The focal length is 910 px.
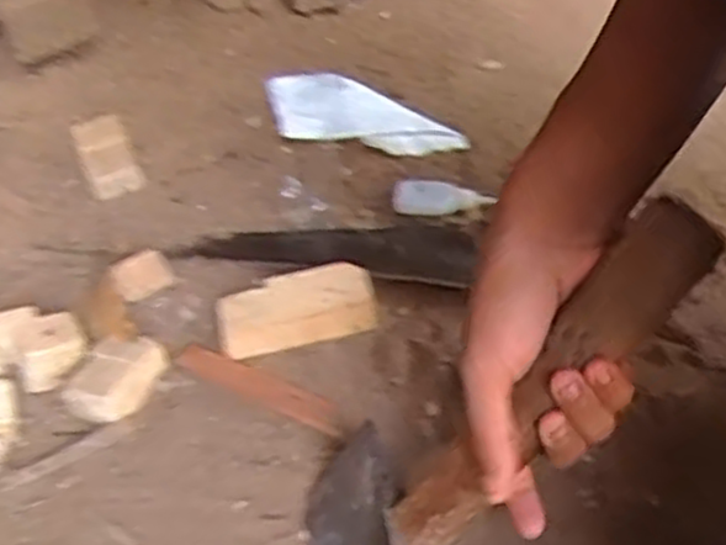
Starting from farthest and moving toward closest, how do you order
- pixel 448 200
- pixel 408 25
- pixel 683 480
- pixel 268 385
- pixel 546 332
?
pixel 408 25, pixel 448 200, pixel 268 385, pixel 683 480, pixel 546 332

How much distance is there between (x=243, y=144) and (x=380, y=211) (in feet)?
0.459

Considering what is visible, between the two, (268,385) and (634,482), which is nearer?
(634,482)

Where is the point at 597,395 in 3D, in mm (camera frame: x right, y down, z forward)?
(98, 51, 383)

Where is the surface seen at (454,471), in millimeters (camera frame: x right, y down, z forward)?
(43, 92, 432)

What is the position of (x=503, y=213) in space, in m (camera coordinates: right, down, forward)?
(0.063, -0.026, 0.403)

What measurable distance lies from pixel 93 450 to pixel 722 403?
391mm

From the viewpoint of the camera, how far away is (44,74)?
809 millimetres

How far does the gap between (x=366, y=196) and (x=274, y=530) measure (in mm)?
325

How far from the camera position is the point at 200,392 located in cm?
60.7

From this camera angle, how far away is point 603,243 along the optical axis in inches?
15.77

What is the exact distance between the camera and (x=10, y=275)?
2.264 ft

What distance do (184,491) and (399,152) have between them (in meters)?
0.373

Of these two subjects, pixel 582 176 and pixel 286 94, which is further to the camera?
pixel 286 94

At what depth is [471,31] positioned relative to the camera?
951mm

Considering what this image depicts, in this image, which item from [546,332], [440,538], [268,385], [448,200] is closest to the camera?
[546,332]

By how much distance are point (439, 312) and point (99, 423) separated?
237 mm

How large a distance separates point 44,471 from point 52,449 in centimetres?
2.0

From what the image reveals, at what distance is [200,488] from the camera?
21.82 inches

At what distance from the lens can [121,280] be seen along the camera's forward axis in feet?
2.151

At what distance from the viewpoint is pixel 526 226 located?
39.9 centimetres

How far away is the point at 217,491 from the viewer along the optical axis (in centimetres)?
55.2

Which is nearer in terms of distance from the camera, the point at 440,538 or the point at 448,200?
the point at 440,538
